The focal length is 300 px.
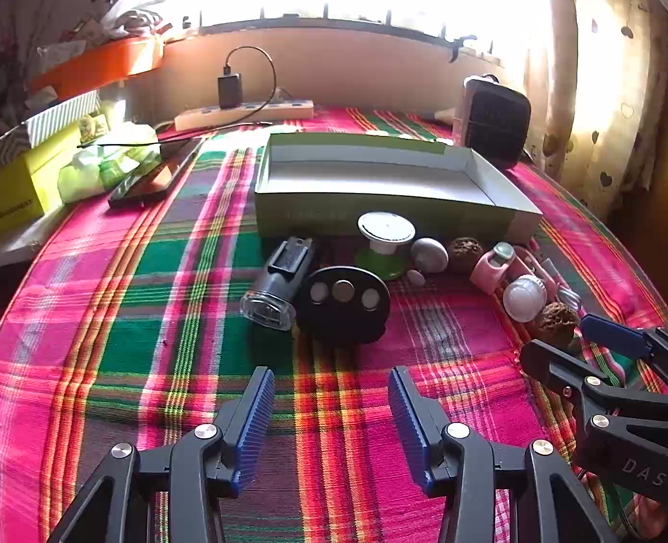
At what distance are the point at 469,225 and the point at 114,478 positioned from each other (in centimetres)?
25.2

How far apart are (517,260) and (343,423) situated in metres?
0.167

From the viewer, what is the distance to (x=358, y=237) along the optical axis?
21.4 centimetres

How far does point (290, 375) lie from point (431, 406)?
0.071 m

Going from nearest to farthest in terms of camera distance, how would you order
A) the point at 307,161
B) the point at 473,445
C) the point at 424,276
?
the point at 473,445
the point at 424,276
the point at 307,161

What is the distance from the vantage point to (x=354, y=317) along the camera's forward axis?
0.141 metres

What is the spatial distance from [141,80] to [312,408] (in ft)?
2.206

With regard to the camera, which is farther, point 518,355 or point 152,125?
point 152,125

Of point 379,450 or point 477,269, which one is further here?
point 477,269

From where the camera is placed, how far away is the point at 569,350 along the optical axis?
0.483 ft

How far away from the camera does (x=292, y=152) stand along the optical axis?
303mm

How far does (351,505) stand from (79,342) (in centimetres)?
17.6

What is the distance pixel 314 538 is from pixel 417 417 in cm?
6.5

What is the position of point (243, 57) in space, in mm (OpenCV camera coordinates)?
(-196, -478, 507)

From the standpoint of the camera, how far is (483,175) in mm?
298

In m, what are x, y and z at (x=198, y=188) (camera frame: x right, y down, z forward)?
(-0.133, -0.084, 0.265)

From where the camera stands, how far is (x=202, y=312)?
156 mm

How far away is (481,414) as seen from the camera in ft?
0.394

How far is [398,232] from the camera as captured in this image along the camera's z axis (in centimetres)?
17.0

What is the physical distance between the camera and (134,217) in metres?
0.228

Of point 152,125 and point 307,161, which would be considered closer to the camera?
point 307,161

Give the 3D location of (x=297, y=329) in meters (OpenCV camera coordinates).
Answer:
(-0.019, 0.030, 0.153)

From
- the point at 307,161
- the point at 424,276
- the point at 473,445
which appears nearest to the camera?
the point at 473,445
